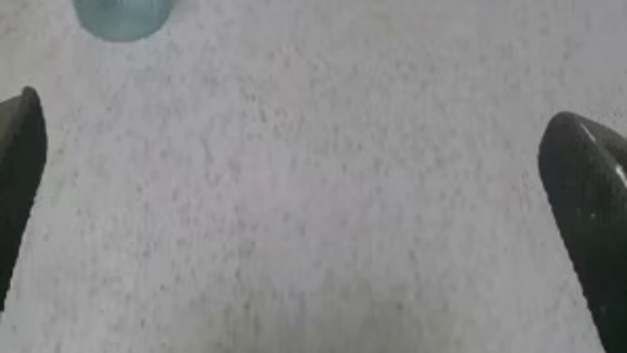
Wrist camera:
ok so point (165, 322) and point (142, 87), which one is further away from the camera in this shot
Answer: point (142, 87)
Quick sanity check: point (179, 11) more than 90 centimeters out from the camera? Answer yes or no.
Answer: No
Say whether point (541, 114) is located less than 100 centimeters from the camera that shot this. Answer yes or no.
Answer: Yes
